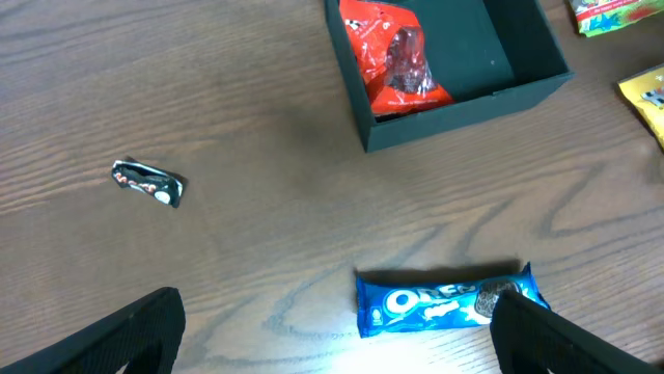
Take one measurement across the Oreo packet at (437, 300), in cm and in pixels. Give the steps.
Physical span ≈ 16.9 cm
Edge pixels: (359, 307), (539, 293)
Span in pixels = √((539 - 359)² + (307 - 293)²) = 181 px
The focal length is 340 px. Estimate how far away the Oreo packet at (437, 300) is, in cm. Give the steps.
Distance from the camera = focal length × physical span / span in pixels = 340 × 16.9 / 181 = 31.7 cm
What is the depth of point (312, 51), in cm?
41.3
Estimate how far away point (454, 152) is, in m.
0.381
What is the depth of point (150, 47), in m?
0.422
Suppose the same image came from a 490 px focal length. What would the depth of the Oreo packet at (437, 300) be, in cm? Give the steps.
Distance from the camera = focal length × physical span / span in pixels = 490 × 16.9 / 181 = 45.8 cm
